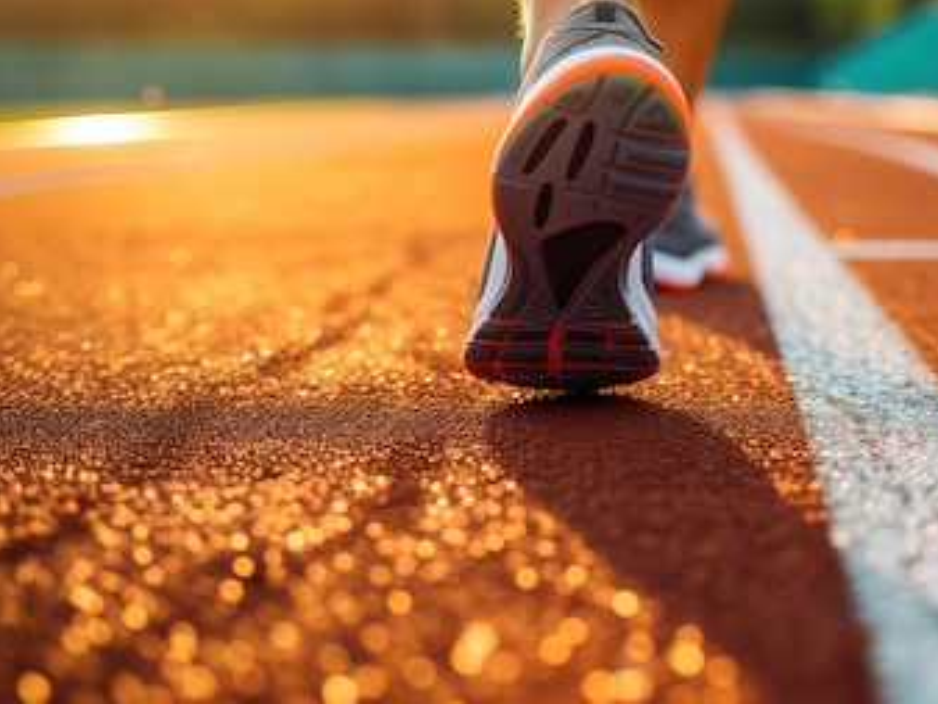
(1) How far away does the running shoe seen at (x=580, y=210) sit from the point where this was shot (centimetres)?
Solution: I'd estimate 105.5 cm.
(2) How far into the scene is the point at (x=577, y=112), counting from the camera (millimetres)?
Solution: Approximately 1050 mm.
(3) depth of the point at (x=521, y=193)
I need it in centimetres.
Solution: Its depth is about 105.3 cm.
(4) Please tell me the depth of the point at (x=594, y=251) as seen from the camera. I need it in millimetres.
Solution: 1062 mm from the camera.
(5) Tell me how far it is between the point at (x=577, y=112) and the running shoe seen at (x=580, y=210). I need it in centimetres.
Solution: roughly 5.2 cm
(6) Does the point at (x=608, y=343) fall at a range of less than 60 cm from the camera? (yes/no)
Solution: No.
